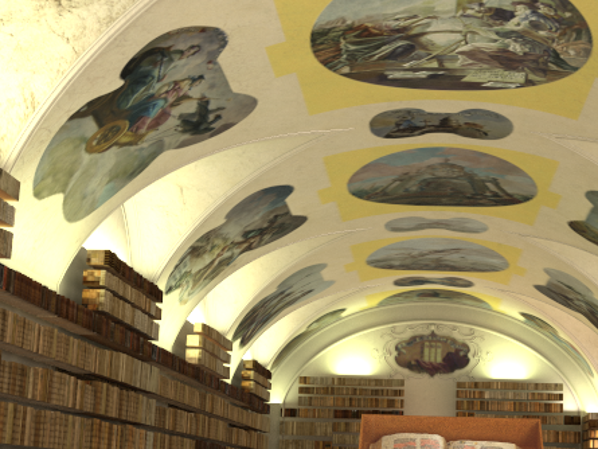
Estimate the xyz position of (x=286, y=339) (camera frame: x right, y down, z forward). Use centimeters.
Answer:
(-36, 357, 3705)

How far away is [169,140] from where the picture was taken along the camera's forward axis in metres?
17.5

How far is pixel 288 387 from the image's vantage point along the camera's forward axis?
1532 inches

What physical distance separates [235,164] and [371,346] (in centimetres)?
1926

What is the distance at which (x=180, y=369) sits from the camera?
2353 centimetres

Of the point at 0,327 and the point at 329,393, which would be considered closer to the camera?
the point at 0,327

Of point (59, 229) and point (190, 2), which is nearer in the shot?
point (190, 2)

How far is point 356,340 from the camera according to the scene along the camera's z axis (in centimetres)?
3908

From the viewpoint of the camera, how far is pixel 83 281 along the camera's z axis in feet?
58.9

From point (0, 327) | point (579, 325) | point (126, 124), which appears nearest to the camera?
point (0, 327)

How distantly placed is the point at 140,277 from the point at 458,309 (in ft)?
67.3

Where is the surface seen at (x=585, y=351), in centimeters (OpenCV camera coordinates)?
(879, 390, 3605)

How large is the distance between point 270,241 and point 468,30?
10.7 metres

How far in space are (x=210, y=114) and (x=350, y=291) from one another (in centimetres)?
1868

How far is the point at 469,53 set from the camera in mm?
16703

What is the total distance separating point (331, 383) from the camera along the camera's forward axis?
3805cm

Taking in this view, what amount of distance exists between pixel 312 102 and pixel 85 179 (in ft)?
12.7

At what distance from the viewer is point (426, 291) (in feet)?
122

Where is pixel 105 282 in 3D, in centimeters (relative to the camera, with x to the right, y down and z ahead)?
(-287, 87, 1797)

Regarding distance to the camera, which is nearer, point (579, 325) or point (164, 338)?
point (164, 338)

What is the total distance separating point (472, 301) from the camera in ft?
126

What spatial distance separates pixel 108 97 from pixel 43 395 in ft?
12.5

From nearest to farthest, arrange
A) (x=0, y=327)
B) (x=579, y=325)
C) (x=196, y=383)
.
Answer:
(x=0, y=327), (x=196, y=383), (x=579, y=325)
